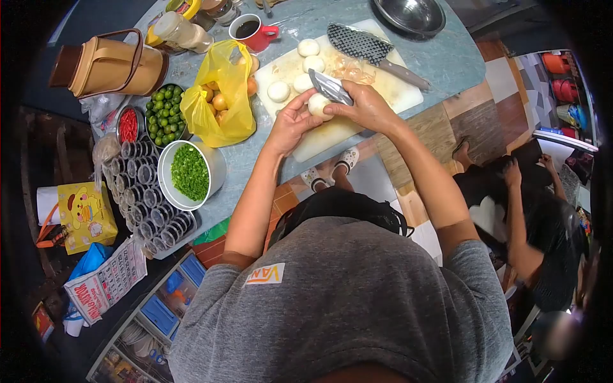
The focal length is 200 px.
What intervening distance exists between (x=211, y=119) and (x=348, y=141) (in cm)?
29.5

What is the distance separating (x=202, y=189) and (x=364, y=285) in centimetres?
41.8

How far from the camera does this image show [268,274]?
0.644 ft

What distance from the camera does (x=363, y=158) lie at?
1.203m

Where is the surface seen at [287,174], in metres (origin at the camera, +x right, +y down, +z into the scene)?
(-0.049, -0.052, 0.474)

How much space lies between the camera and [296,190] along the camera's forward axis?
51.33 inches

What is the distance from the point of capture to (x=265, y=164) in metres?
0.336

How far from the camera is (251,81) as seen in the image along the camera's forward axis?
0.353 m

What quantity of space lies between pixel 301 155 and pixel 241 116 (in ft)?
0.531

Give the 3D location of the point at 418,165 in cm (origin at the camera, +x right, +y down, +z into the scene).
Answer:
(17.3, -4.7, 26.7)

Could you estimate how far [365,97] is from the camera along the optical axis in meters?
0.262

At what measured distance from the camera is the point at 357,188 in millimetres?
1312

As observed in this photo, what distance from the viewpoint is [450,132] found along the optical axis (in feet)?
3.480

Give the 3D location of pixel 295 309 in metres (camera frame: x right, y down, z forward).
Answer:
(-0.011, 0.105, 0.159)

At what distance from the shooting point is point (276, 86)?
0.365m

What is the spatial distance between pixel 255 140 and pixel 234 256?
0.280 m
